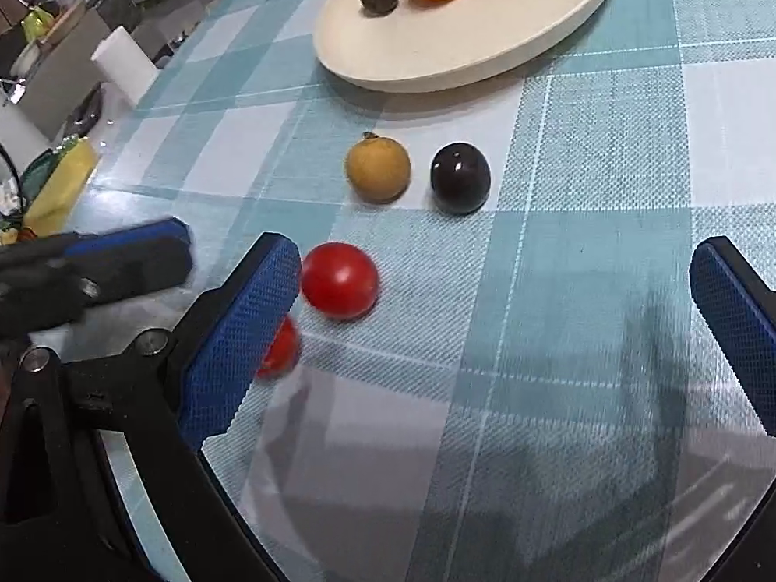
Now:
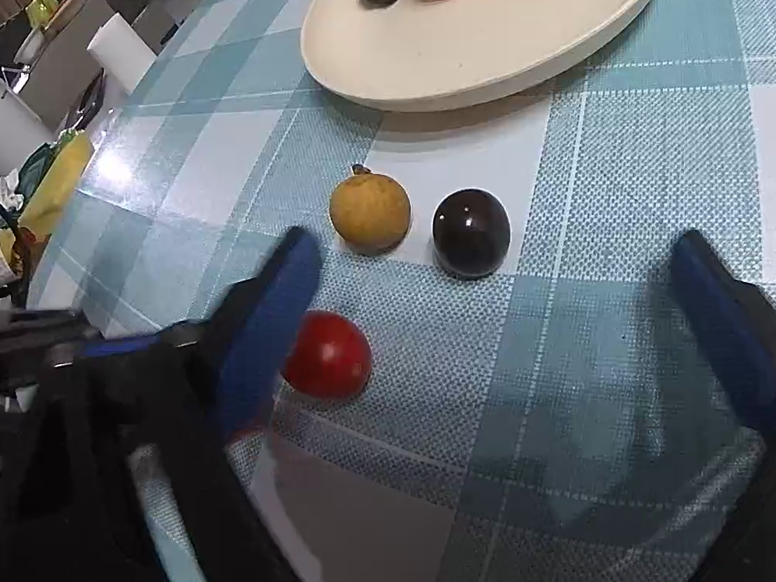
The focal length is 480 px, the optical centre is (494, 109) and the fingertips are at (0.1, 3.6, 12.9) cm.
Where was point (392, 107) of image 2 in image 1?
[395, 88]
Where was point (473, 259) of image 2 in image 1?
[463, 195]
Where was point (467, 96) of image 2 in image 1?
[457, 76]
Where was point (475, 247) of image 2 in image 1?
[465, 184]
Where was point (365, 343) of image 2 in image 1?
[374, 268]
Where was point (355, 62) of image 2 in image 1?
[362, 55]
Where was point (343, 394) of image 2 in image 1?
[357, 309]
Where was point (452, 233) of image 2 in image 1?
[446, 174]
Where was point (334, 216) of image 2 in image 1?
[349, 170]
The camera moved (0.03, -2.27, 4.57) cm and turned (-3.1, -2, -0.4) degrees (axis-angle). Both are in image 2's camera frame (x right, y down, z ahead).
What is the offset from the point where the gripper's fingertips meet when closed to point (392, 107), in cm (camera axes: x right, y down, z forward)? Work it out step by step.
In image 1: (395, 88)
Lens distortion: small
Without the rotation = (395, 88) rotated by (3.1, 2, 0.4) degrees = (412, 61)
Shift in y = 61 − 107 = -46 px
Pixels from centre = 61 − 109 = -48 px
Depth = (focal length × move down − pixels from centre × move ahead) ÷ shift = (480 × (-2.27) − (-48) × 4.57) ÷ (-46) = (-1089.6 − (-219.36)) ÷ (-46) = -870.24 ÷ (-46) = 18.9 cm
Right of the camera = (x − centre x) × depth ÷ focal length = (392 − 494) × 18.9 ÷ 480 = -4.0 cm
Down from the camera = (y − centre y) × depth ÷ focal length = (107 − 109) × 18.9 ÷ 480 = -0.1 cm
Offset = (right, down, depth) − fingertips = (-4.0, -0.1, 18.9) − (0.1, 3.6, 12.9) = (-4.1, -3.7, 6.0) cm
Between the fingers? no
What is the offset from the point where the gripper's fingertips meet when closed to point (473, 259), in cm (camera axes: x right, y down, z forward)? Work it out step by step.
In image 1: (463, 195)
Lens distortion: small
Without the rotation = (463, 195) rotated by (3.1, 2, 0.4) degrees = (479, 168)
Shift in y = 168 − 259 = -91 px
Pixels from centre = 168 − 109 = 59 px
Depth = (focal length × move down − pixels from centre × move ahead) ÷ shift = (480 × (-2.27) − 59 × 4.57) ÷ (-91) = (-1089.6 − 269.63) ÷ (-91) = -1359.23 ÷ (-91) = 14.9 cm
Right of the camera ≈ -0.7 cm
Down from the camera ≈ 4.8 cm
Offset = (right, down, depth) − fingertips = (-0.7, 4.8, 14.9) − (0.1, 3.6, 12.9) = (-0.8, 1.2, 2.0) cm
Between the fingers? no
